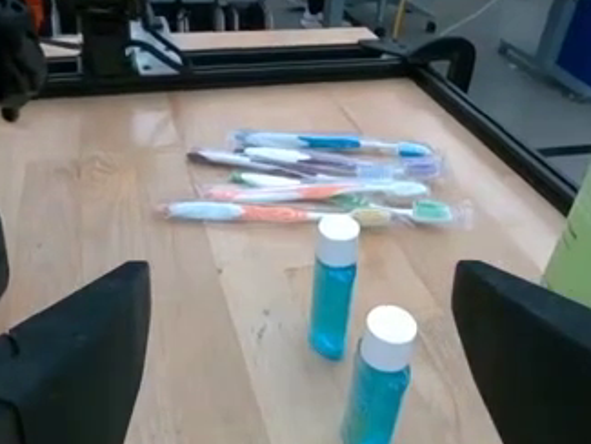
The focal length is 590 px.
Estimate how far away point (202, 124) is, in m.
0.606
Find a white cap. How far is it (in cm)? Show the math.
Location: (384, 350)
Edges: (379, 370), (397, 309)
Span in the image = √((397 − 379)² + (370 − 309)²) = 64 px
Real span ≈ 2.9 cm
Depth = focal length × real span / span in the image = 590 × 2.9 / 64 = 26.7 cm
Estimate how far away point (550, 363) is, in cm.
7.7
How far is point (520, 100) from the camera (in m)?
2.628
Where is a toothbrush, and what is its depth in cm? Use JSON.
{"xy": [248, 137], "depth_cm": 57.4}
